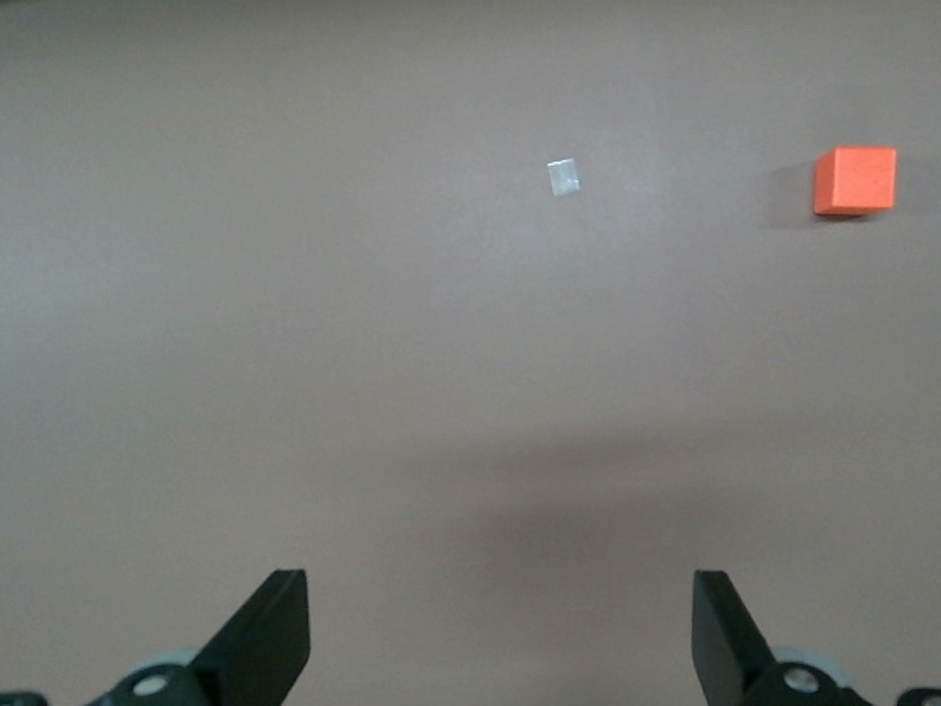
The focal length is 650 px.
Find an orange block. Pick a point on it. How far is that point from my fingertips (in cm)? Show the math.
Where the fingertips would meet: at (503, 584), depth ≈ 16.4 cm
Orange block: at (854, 177), depth ≈ 52.5 cm
Ahead = object depth - fingertip depth = 52.5 - 16.4 = 36.1 cm
Right of the fingertips ≈ 26.2 cm
Down from the fingertips ≈ -19.1 cm
Distance = √(ahead² + right² + down²) = √(36.1² + 26.2² + (-19.1)²) = 48.5 cm
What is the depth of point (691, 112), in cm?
57.8
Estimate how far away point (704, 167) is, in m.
0.581
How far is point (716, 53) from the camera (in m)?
0.572
